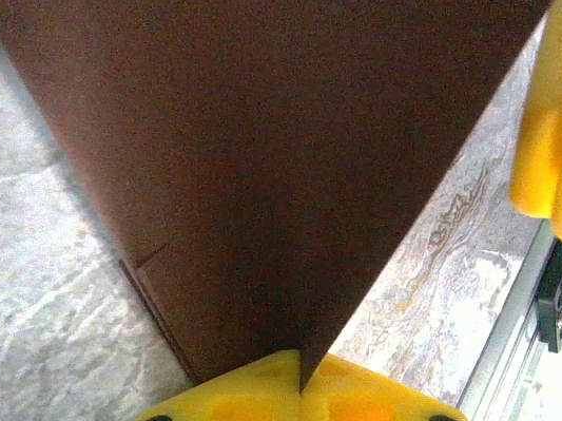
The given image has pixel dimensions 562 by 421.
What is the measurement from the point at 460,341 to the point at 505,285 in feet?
0.18

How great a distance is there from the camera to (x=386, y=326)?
125 mm

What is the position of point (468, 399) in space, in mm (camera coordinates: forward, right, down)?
(190, 89, 89)

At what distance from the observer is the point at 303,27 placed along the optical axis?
0.07 metres

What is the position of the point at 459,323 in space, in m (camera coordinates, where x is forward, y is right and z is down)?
(0.167, 0.073, 0.046)

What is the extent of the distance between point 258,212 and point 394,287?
0.219ft

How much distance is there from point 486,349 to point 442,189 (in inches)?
4.32

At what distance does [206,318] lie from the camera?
7.5cm

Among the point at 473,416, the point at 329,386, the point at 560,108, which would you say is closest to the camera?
the point at 560,108

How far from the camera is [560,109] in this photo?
50 mm

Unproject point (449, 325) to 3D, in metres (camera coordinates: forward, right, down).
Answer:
(0.161, 0.067, 0.046)

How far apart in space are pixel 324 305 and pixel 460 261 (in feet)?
0.32

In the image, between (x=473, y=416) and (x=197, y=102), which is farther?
(x=473, y=416)

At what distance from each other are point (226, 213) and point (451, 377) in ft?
0.47

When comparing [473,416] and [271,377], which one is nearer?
[271,377]

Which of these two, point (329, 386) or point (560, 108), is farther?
point (329, 386)

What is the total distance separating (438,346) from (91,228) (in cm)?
13.8

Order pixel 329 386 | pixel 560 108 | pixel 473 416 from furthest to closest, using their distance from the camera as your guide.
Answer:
pixel 473 416 → pixel 329 386 → pixel 560 108

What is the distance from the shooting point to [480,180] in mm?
163

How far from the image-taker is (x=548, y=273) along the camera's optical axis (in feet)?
0.86

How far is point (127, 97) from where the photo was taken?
5.9 cm

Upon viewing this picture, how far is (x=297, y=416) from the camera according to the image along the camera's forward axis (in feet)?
0.21

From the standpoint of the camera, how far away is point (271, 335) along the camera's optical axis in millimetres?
86
